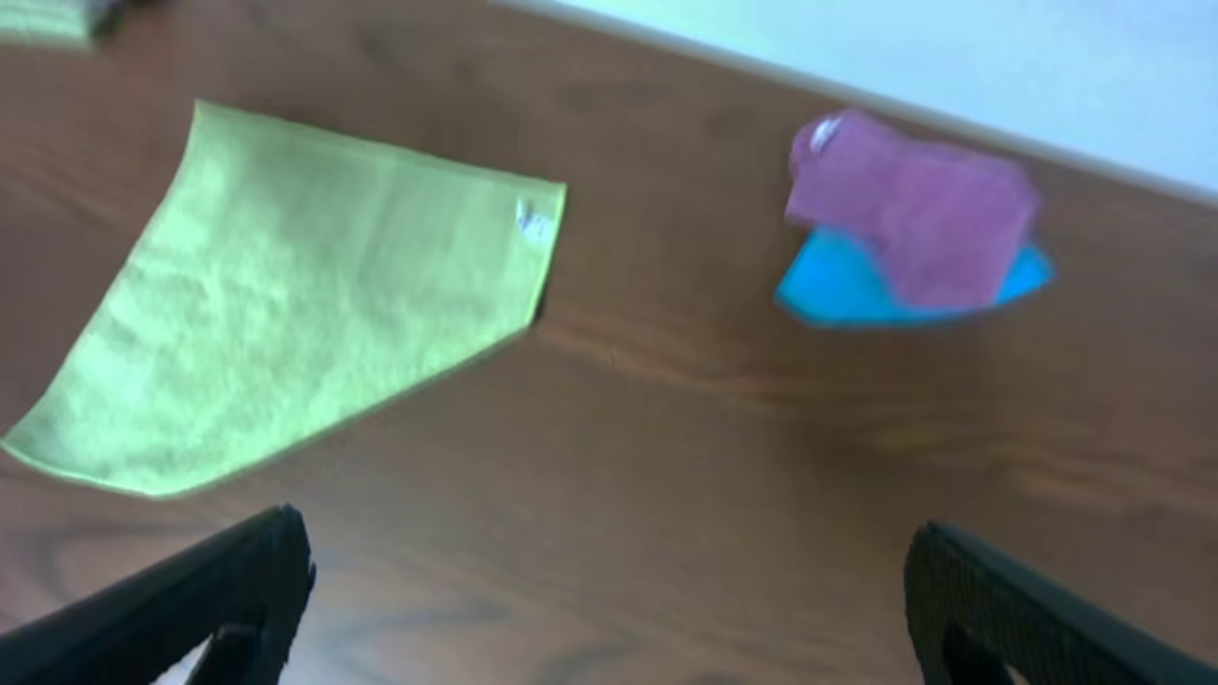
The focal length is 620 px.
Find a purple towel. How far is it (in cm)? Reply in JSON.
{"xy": [933, 200], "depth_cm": 50.7}
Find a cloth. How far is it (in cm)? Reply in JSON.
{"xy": [335, 267], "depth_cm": 47.2}
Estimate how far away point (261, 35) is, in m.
0.555
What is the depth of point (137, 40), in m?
0.538
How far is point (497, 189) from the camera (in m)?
0.515
